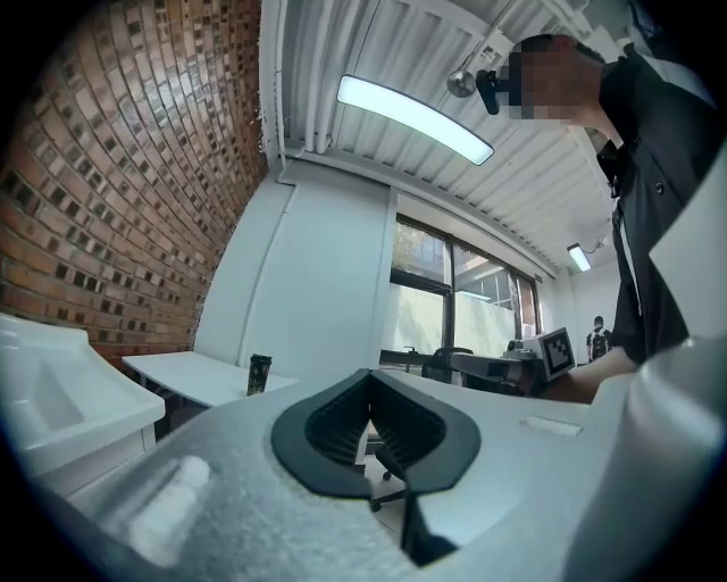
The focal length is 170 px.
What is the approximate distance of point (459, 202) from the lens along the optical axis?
1.88 meters

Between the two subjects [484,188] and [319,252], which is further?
[484,188]

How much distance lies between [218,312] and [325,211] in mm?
1188

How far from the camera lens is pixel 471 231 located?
203.4cm

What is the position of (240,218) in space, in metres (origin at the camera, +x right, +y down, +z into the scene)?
(-1.077, -0.588, 1.217)

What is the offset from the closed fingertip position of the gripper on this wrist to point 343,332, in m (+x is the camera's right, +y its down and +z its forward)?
(-0.176, 0.278, 1.122)

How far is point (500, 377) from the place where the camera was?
0.610ft

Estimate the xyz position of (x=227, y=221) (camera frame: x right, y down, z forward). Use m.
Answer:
(-1.056, -0.507, 1.052)

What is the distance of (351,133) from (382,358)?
88.01 inches

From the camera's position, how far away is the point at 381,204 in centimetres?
164.5

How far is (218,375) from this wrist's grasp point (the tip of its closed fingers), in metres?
1.03

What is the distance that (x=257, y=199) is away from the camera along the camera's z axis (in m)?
1.30

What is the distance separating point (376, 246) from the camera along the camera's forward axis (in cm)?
149.5

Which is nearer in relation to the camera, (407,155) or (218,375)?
(218,375)

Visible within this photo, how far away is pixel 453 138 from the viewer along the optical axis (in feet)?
3.04

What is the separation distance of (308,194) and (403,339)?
1696 millimetres

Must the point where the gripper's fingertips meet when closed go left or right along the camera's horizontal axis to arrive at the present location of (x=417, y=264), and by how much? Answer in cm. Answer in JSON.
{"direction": "right", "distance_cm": 58.9}

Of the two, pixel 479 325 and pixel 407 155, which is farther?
pixel 479 325

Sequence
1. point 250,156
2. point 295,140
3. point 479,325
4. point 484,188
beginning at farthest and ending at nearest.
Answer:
point 479,325, point 484,188, point 295,140, point 250,156

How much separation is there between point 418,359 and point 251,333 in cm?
146.5

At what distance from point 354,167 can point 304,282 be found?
1300 millimetres

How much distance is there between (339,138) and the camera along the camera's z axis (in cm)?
144.6

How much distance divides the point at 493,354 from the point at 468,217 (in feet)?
6.17

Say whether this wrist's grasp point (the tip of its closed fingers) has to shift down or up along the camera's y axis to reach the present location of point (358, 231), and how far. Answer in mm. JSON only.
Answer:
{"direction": "up", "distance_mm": 555}

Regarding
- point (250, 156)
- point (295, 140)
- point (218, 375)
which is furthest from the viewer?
point (295, 140)

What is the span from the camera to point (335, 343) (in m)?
1.20

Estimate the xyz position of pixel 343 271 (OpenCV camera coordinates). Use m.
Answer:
(-0.181, -0.131, 1.352)
